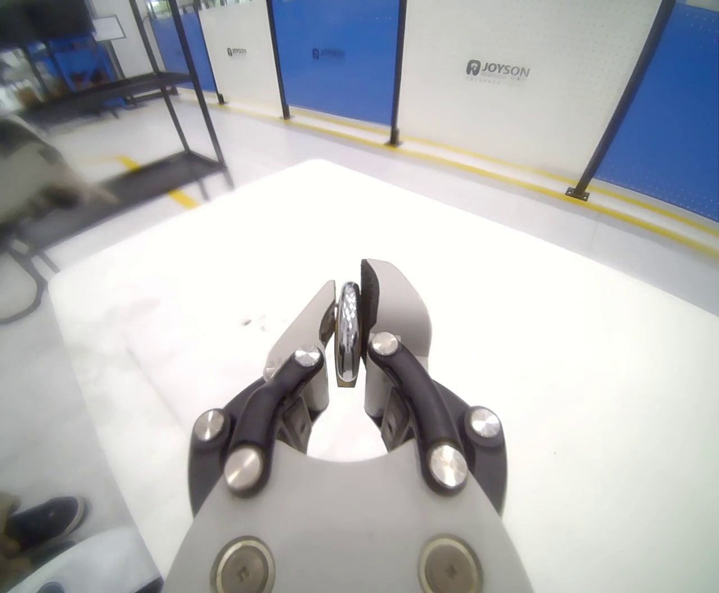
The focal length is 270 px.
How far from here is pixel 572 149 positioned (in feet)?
5.319

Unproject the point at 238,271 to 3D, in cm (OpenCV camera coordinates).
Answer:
(-17.1, -2.3, 39.7)

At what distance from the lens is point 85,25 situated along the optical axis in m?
2.422

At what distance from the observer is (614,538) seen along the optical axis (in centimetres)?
17.9

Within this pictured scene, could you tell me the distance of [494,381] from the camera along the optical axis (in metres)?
0.274

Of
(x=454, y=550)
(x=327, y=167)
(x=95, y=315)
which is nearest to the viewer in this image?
(x=454, y=550)

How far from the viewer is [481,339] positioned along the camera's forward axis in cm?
30.9

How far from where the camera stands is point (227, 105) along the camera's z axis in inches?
131.17

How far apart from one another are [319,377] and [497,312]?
311 millimetres

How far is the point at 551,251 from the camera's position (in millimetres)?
411

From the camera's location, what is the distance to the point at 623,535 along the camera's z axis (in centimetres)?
18.0

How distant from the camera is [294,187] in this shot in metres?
0.573

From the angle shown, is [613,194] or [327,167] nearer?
[327,167]

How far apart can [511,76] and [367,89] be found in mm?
1197

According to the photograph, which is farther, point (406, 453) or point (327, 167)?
point (327, 167)

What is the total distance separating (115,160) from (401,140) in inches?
96.63

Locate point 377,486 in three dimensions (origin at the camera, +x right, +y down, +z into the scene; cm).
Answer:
(0.5, 4.1, 5.5)

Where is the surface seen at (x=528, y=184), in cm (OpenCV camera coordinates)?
(117.9, -69.6, 176.8)

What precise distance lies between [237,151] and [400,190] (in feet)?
7.627

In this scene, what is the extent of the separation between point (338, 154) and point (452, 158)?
923mm

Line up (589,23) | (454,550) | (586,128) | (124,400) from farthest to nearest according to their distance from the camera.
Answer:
(586,128), (589,23), (124,400), (454,550)

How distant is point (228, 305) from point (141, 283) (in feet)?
0.491

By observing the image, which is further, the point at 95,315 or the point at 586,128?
the point at 586,128
